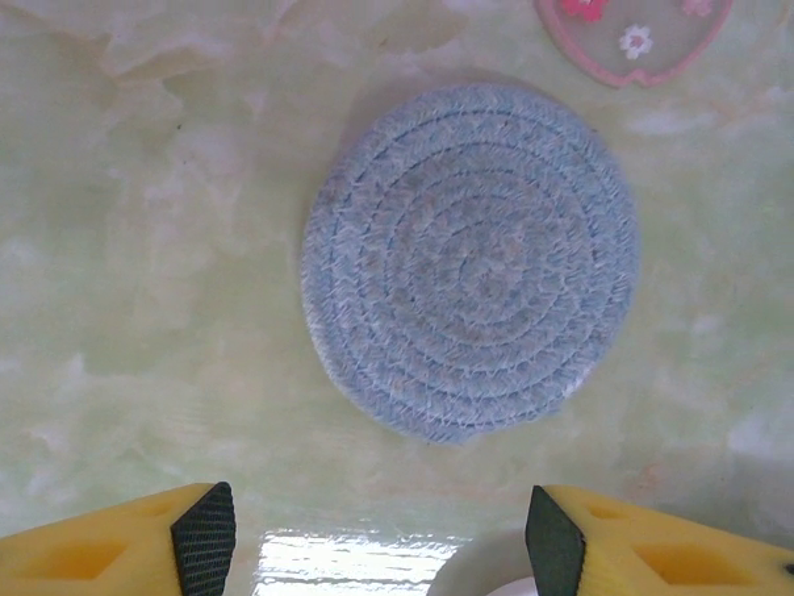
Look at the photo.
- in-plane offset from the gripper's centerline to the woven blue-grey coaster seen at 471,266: Right 2.7 centimetres / up 0.9 centimetres.
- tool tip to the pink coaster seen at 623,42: 14.9 centimetres.
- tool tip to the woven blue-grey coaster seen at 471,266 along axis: 7.5 centimetres.
